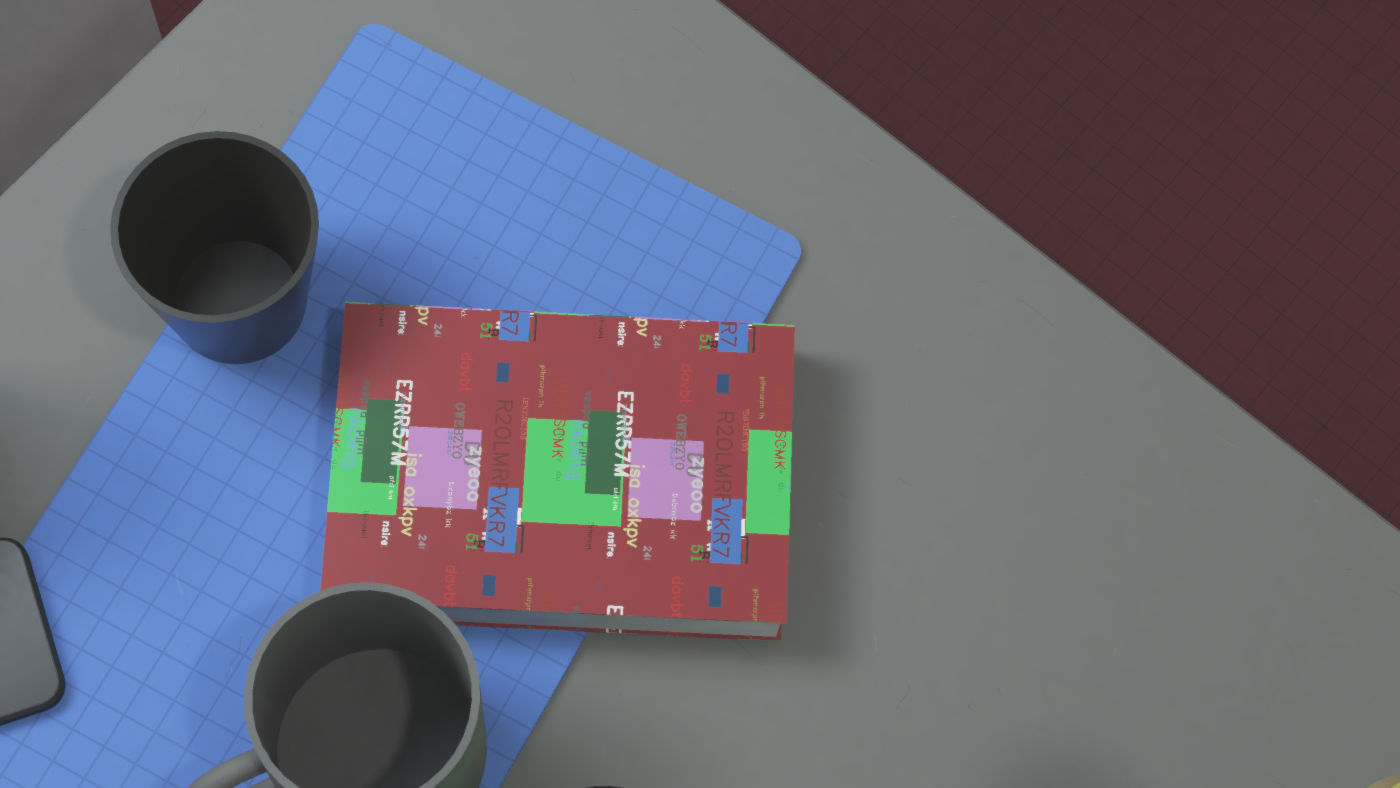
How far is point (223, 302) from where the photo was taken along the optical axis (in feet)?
3.690

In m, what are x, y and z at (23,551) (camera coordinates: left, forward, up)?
(0.273, 1.082, -0.064)

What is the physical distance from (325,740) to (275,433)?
0.132 metres

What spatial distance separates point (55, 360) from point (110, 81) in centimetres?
83.3

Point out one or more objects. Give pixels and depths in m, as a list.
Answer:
- book (565, 468): 1.081 m

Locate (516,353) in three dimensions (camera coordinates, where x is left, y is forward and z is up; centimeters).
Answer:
(7.5, 109.6, 1.7)

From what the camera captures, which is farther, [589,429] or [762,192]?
[762,192]

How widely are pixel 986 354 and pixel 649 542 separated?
6.89 inches

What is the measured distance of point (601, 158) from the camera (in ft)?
3.803

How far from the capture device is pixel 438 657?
3.476 feet

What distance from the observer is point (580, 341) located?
1.099 metres

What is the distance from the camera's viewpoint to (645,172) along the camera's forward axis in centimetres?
115.8

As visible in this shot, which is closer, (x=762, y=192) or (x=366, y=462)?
(x=366, y=462)

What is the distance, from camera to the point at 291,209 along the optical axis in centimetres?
108.8

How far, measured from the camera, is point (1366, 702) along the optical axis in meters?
1.099

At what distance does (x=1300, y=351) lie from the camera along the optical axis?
7.042ft

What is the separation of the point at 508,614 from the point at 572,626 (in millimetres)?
30
